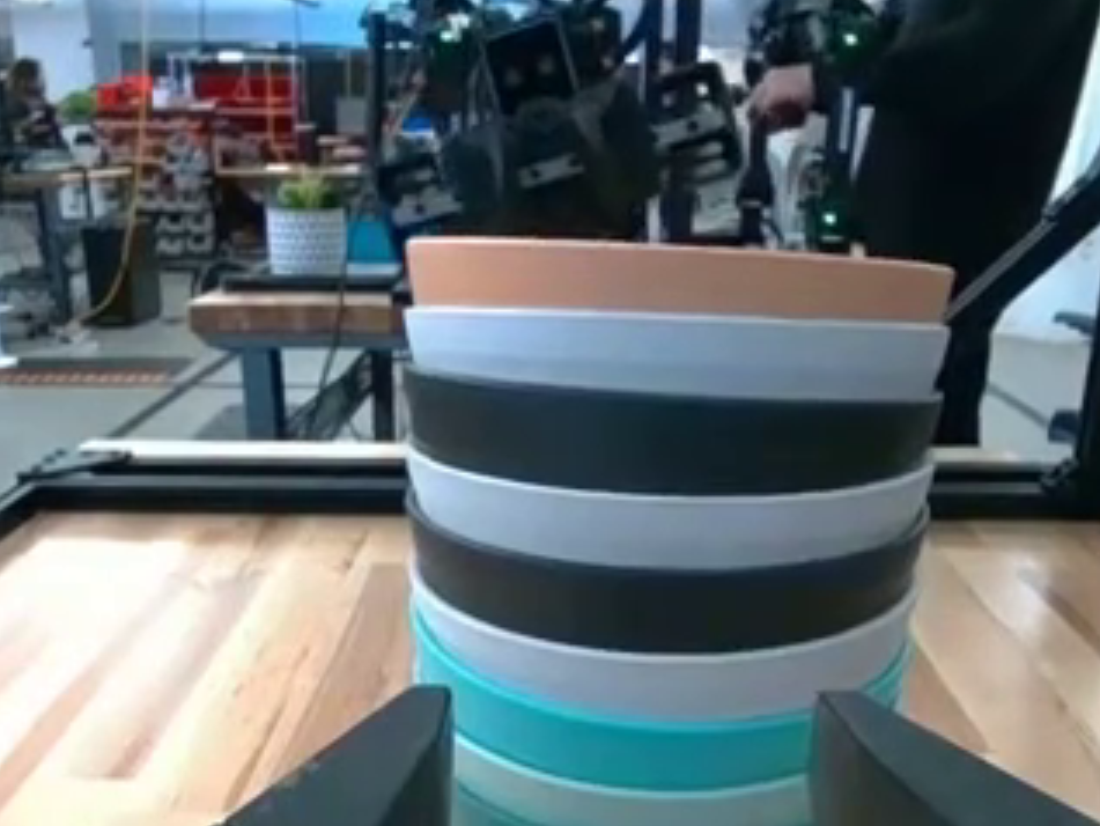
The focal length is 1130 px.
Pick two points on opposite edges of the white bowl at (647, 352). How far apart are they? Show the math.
True size ≈ 12.7 cm
Edge pixels: (410, 344), (937, 365)
Apparent size = √((937 − 410)² + (365 − 344)²) = 527 px
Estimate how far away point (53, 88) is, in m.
5.257
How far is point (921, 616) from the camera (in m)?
0.610
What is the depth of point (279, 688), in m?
0.528
